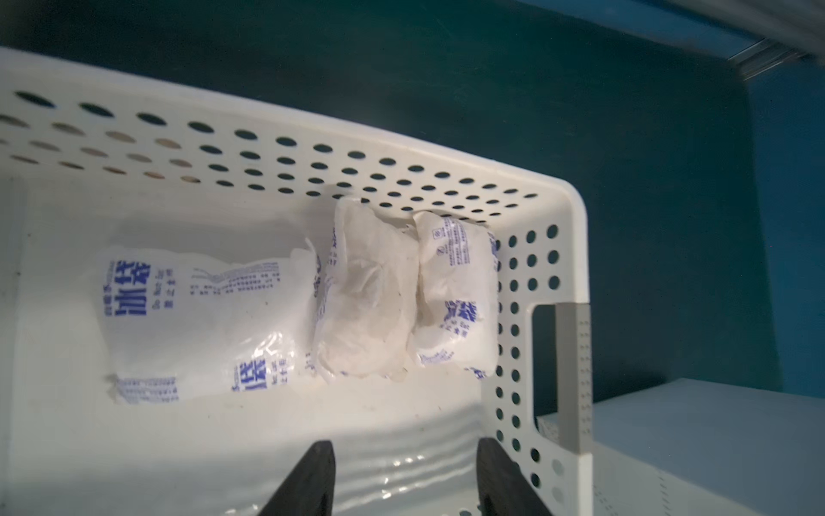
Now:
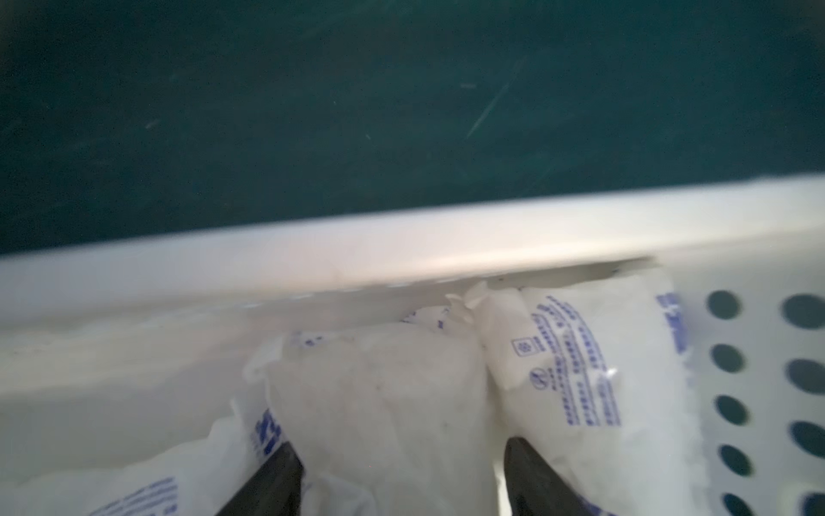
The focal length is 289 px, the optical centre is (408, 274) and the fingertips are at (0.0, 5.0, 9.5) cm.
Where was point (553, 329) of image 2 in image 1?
[450, 224]
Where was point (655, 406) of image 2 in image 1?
[485, 260]
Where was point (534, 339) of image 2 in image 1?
[442, 228]
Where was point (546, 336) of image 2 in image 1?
[447, 228]
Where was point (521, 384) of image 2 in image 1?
[432, 256]
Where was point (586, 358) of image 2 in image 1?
[460, 237]
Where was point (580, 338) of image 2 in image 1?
[459, 229]
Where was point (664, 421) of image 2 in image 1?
[488, 267]
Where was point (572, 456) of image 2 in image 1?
[450, 279]
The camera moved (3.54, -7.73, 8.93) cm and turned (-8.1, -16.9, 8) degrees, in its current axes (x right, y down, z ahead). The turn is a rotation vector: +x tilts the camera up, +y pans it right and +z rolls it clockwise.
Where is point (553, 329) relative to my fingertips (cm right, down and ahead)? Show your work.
In image 1: (450, 224)
Lens distortion: small
Corrected for the turn = (450, 224) rotated by (8.1, 16.9, -8) degrees = (535, 161)
Parallax in y = 161 - 329 = -168 px
Pixels from centre = 161 - 274 = -113 px
Depth = (focal length * move down - pixels from centre * move ahead) / parallax = (289 * (-7.73) - (-113) * 8.93) / (-168) = (-2233.97 - (-1009.09)) / (-168) = -1224.88 / (-168) = 7.3 cm
Right of the camera = (x - centre x) * depth / focal length = (553 - 408) * 7.3 / 289 = 3.7 cm
Down from the camera = (y - centre y) * depth / focal length = (329 - 274) * 7.3 / 289 = 1.4 cm
From the fingertips = (right, down, depth) - fingertips = (3.7, 1.4, 7.3) - (0.0, 5.0, 9.5) = (3.7, -3.6, -2.2) cm
Would the fingertips close on that exact spot? no
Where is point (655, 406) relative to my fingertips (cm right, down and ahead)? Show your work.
In image 1: (485, 260)
Lens distortion: small
Corrected for the turn = (485, 260) rotated by (8.1, 16.9, -8) degrees = (584, 194)
Parallax in y = 194 - 406 = -212 px
Pixels from centre = 194 - 274 = -80 px
Depth = (focal length * move down - pixels from centre * move ahead) / parallax = (289 * (-7.73) - (-80) * 8.93) / (-212) = (-2233.97 - (-714.4)) / (-212) = -1519.57 / (-212) = 7.2 cm
Right of the camera ~ 6.2 cm
Down from the camera ~ 3.1 cm
From the fingertips = (right, down, depth) - fingertips = (6.2, 3.1, 7.2) - (0.0, 5.0, 9.5) = (6.2, -1.9, -2.3) cm
Would the fingertips close on that exact spot? no
